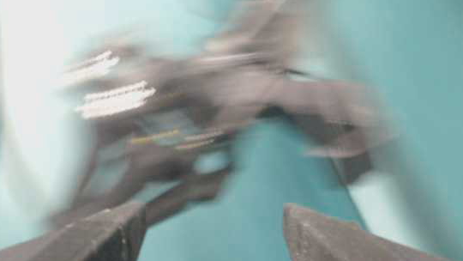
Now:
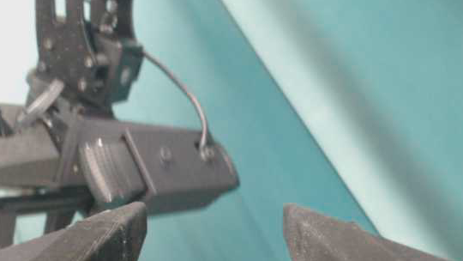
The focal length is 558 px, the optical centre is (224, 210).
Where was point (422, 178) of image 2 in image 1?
[438, 212]
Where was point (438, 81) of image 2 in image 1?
[462, 117]
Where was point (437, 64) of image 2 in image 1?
[462, 101]
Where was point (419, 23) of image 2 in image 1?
[448, 58]
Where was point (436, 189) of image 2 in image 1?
[452, 224]
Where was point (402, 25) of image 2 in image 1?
[430, 58]
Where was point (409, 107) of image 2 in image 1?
[431, 141]
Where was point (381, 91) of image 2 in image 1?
[404, 121]
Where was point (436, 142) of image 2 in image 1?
[455, 178]
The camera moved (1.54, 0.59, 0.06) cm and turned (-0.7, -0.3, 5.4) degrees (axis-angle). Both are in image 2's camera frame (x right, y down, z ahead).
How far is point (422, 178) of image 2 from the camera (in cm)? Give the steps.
Match in image 1: (438, 212)
Lens distortion: small
With the camera's turn undone = (438, 212) rotated by (0.7, 0.3, -5.4) degrees = (440, 185)
Parallax in x = 440 - 422 = 18 px
Pixels from centre = 440 - 224 = 216 px
Depth = (focal length × move right - pixels from centre × move ahead) / parallax = (558 × 1.54 - 216 × 0.06) / 18 = (859.32 - 12.96) / 18 = 846.36 / 18 = 47.0 cm
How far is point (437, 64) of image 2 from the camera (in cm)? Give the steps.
Match in image 1: (462, 101)
Lens distortion: small
With the camera's turn undone = (462, 101) rotated by (0.7, 0.3, -5.4) degrees = (454, 71)
Parallax in x = 454 - 437 = 17 px
Pixels from centre = 454 - 224 = 230 px
Depth = (focal length × move right - pixels from centre × move ahead) / parallax = (558 × 1.54 - 230 × 0.06) / 17 = (859.32 - 13.8) / 17 = 845.52 / 17 = 49.7 cm
